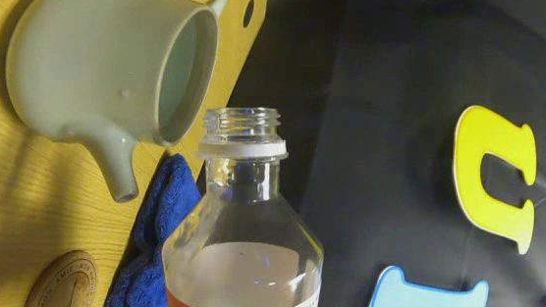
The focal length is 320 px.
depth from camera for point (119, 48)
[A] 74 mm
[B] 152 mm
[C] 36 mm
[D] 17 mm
[A] 74 mm
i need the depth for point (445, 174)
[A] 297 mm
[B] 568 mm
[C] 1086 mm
[B] 568 mm
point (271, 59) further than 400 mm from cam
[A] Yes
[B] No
[A] Yes
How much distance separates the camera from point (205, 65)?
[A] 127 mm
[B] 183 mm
[A] 127 mm
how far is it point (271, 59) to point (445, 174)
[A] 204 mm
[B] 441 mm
[B] 441 mm
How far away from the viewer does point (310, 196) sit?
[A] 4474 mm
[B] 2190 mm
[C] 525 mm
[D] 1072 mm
[C] 525 mm
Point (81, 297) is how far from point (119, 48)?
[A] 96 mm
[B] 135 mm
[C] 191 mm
[C] 191 mm
